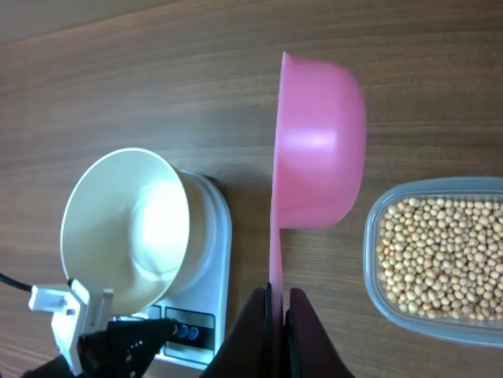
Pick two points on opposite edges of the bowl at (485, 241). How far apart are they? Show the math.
Physical size ≈ 12.2 cm
Edge pixels: (485, 177), (485, 344)
Apparent size = 344 - 177 = 167 px
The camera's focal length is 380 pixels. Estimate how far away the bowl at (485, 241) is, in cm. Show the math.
Distance from the camera = focal length * physical size / apparent size = 380 * 12.2 / 167 = 27.8 cm
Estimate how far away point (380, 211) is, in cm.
31.3
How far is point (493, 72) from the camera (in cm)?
36.9
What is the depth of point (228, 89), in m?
0.487
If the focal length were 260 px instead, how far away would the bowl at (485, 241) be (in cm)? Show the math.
Distance from the camera = focal length * physical size / apparent size = 260 * 12.2 / 167 = 19.0 cm
